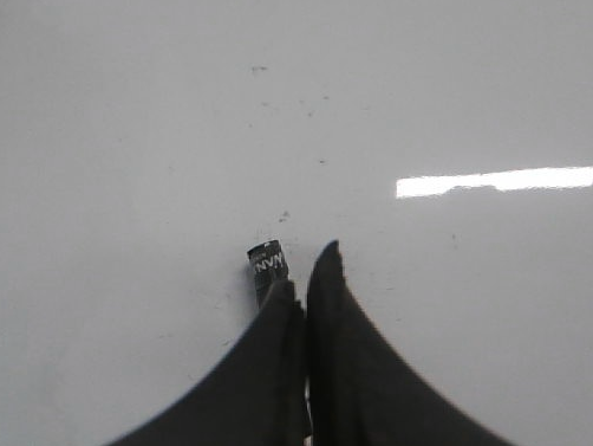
How far into the scene is point (x=571, y=262), counting from the camera? Use a full sentence. In camera coordinates, point (x=571, y=262) has a depth of 13.3 inches.
Tell me the distance between the camera and point (x=546, y=136). Use a full sentence. In this image, the depth of point (x=546, y=136) is roughly 13.3 inches.
Give the depth of point (x=376, y=276) relative to the camera. Use a full sentence. The distance from the camera to point (x=376, y=276) comes out to 13.8 inches.
Taking 2 inches as the threshold, is point (x=138, y=434) beyond it from the camera? Write 1 for yes and 0 for no. 1
Need depth of point (x=539, y=421) from the camera. Use a full sentence. Point (x=539, y=421) is at a depth of 13.4 inches.
So how far is point (x=539, y=421) from point (x=376, y=276)? Use a full sentence. Between point (x=539, y=421) and point (x=376, y=276), the distance is 4.8 inches.
Give me the depth of point (x=454, y=59). Use a full sentence. The estimated depth of point (x=454, y=59) from the camera is 13.6 inches.
